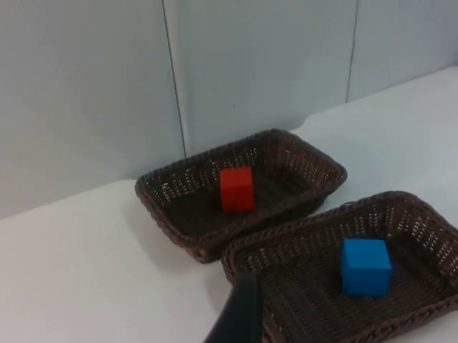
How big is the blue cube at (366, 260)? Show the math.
Real span: about 6.9 cm
Endpoints: (366, 239), (366, 296)
Apparent span = 296 - 239 = 57 px
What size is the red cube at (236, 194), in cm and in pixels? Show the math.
Real span: about 6.7 cm
Endpoints: (235, 168), (238, 211)
Apparent span = sqrt((238 - 235)^2 + (211 - 168)^2) = 43 px
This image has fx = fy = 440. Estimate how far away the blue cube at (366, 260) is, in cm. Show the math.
Distance from the camera = focal length * real span / apparent span = 440 * 6.9 / 57 = 53.3 cm
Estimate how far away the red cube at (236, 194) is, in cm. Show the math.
Distance from the camera = focal length * real span / apparent span = 440 * 6.7 / 43 = 68.6 cm
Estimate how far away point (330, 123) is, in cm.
93.3
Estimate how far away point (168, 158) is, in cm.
83.3
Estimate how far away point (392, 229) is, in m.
0.629
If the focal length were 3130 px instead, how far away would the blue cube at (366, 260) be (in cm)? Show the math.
Distance from the camera = focal length * real span / apparent span = 3130 * 6.9 / 57 = 378.9 cm
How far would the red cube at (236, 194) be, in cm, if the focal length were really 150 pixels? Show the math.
Distance from the camera = focal length * real span / apparent span = 150 * 6.7 / 43 = 23.4 cm
